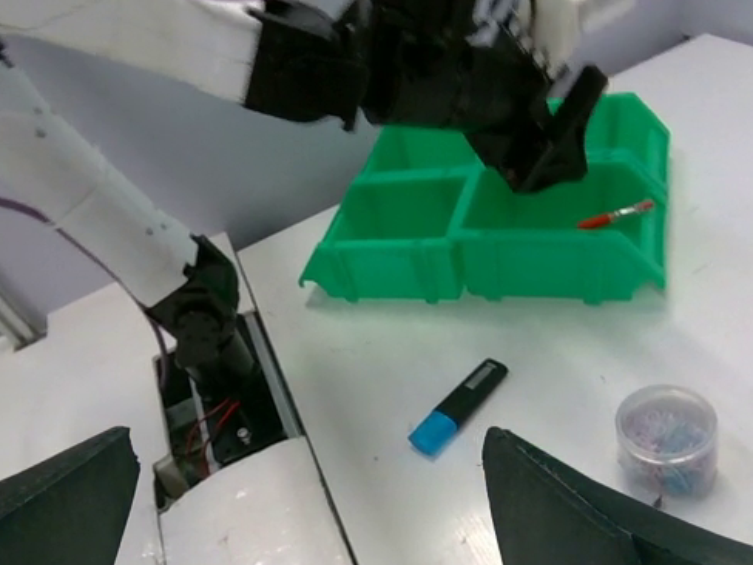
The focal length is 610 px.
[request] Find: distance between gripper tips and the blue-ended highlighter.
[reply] 36.3 cm
